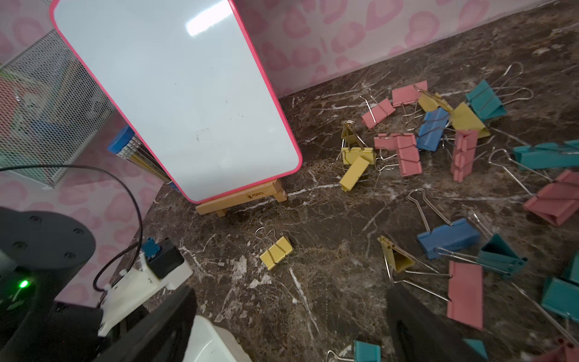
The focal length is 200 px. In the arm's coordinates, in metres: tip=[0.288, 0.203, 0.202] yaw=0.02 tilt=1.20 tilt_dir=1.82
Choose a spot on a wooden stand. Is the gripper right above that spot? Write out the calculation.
Wooden stand: at (270, 189)
Going straight down, the gripper lands at: (376, 332)
Error right in the picture: about -0.111 m
Error up in the picture: about 0.182 m
Picture right, in the arm's axes = (cos(yaw), sin(yaw)) = (cos(0.02), sin(0.02)) = (1.000, 0.020)
Picture up, in the arm's axes = (-sin(yaw), cos(yaw)) = (-0.020, 1.000)
Move = error right * picture right + error up * picture up = -0.111 * (1.000, 0.020) + 0.182 * (-0.020, 1.000) = (-0.115, 0.180) m
New position = tip + move = (0.288, 0.203) + (-0.115, 0.180) = (0.173, 0.383) m
Distance to move = sqrt((-0.115)^2 + 0.180^2) = 0.214 m
Lined up (within 0.02 m)? 0.214 >= 0.02, so no
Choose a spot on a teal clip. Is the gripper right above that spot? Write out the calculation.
Teal clip: at (497, 258)
Going straight down, the gripper lands at: (376, 332)
Error right in the picture: about 0.121 m
Error up in the picture: about 0.043 m
Picture right, in the arm's axes = (cos(yaw), sin(yaw)) = (cos(0.02), sin(0.02)) = (1.000, 0.020)
Picture up, in the arm's axes = (-sin(yaw), cos(yaw)) = (-0.020, 1.000)
Move = error right * picture right + error up * picture up = 0.121 * (1.000, 0.020) + 0.043 * (-0.020, 1.000) = (0.120, 0.045) m
New position = tip + move = (0.288, 0.203) + (0.120, 0.045) = (0.408, 0.248) m
Distance to move = sqrt(0.120^2 + 0.045^2) = 0.128 m
Lined up (within 0.02 m)? 0.128 >= 0.02, so no
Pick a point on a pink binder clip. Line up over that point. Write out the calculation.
Pink binder clip: at (407, 94)
Going straight down, the gripper lands at: (376, 332)
Error right in the picture: about 0.132 m
Error up in the picture: about 0.299 m
Picture right, in the arm's axes = (cos(yaw), sin(yaw)) = (cos(0.02), sin(0.02)) = (1.000, 0.020)
Picture up, in the arm's axes = (-sin(yaw), cos(yaw)) = (-0.020, 1.000)
Move = error right * picture right + error up * picture up = 0.132 * (1.000, 0.020) + 0.299 * (-0.020, 1.000) = (0.126, 0.302) m
New position = tip + move = (0.288, 0.203) + (0.126, 0.302) = (0.414, 0.505) m
Distance to move = sqrt(0.126^2 + 0.302^2) = 0.327 m
Lined up to begin with (within 0.02 m)? 0.327 >= 0.02, so no
